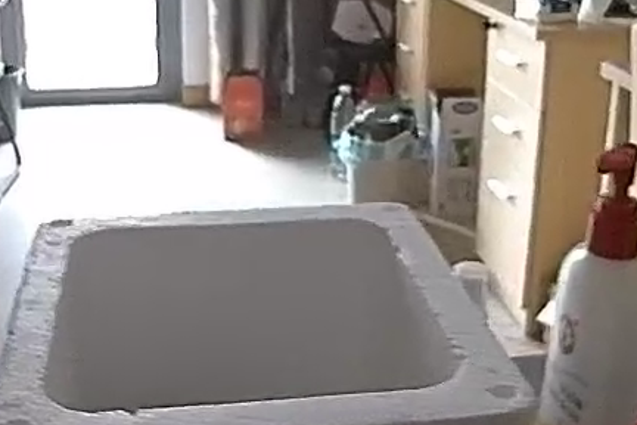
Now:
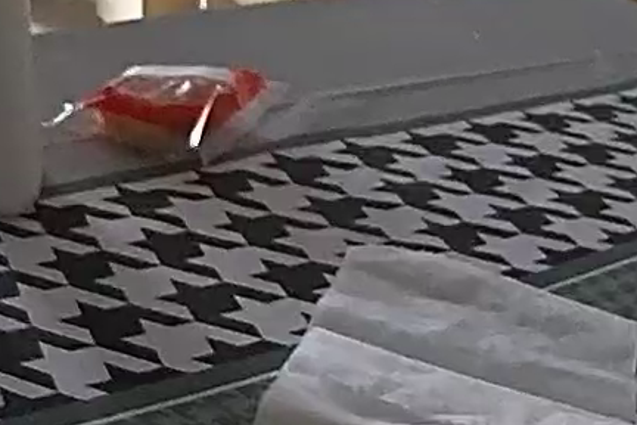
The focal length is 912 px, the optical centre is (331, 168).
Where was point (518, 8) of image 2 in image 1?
out of view
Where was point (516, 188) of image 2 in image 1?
out of view
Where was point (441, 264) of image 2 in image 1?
out of view
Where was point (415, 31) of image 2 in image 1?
out of view
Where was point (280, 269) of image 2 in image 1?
out of view
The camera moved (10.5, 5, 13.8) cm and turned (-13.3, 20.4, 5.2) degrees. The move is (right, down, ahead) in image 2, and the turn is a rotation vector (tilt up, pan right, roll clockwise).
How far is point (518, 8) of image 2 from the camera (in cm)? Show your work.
In image 1: out of view, so can't triangulate
Depth by eye ≈ 58.2 cm
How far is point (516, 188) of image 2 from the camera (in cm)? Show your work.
In image 1: out of view, so can't triangulate
Depth by eye ≈ 38.6 cm
